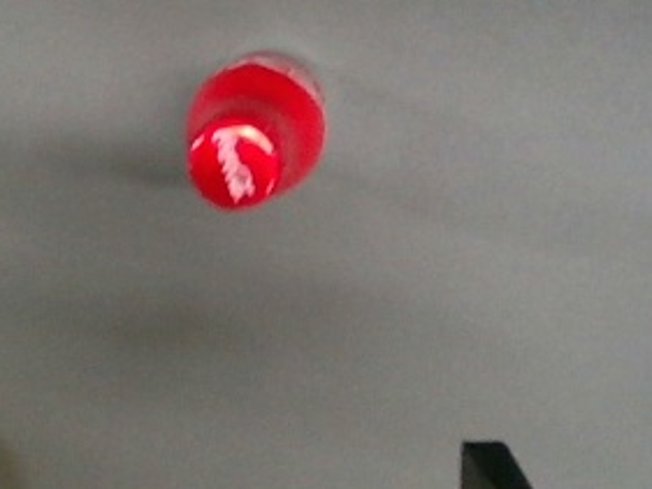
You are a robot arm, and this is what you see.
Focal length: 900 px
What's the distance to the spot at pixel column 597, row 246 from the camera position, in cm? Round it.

Maybe 44 centimeters.

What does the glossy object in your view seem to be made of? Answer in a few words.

Shiny plastic or painted metal

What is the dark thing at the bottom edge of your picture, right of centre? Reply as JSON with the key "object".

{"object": "tip of a gripper finger"}

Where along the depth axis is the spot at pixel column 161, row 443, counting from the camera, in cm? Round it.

That's 46 centimeters.

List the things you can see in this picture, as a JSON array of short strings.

["red rounded glossy object", "grey surface", "dark gripper finger tip"]

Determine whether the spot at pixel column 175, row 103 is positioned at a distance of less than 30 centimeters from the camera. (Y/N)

N

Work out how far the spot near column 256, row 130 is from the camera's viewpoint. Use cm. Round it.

It's roughly 25 centimeters from the lens.

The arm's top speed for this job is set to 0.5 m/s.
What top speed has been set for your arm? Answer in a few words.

0.5 m/s

